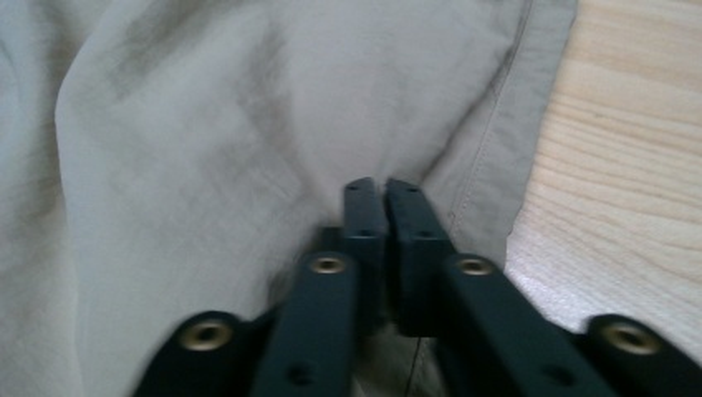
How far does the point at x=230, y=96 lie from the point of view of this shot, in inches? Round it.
5 inches
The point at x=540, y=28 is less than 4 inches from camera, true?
No
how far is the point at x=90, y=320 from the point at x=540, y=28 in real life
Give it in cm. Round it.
19 centimetres
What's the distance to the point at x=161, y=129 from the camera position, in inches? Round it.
5 inches
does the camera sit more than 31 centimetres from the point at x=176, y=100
No
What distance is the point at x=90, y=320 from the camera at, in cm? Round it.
9 centimetres
